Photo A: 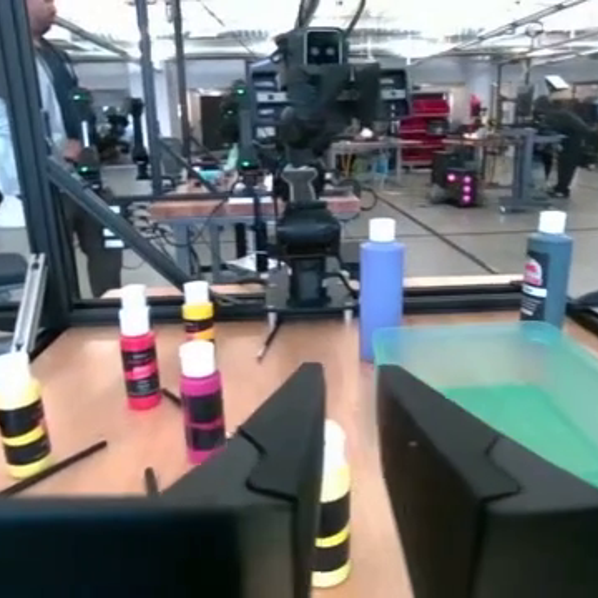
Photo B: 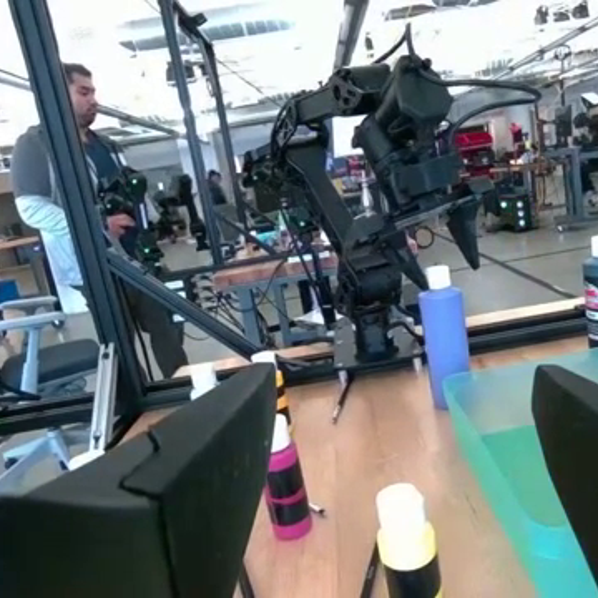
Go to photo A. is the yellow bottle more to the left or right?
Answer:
left
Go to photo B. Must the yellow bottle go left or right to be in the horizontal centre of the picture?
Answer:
left
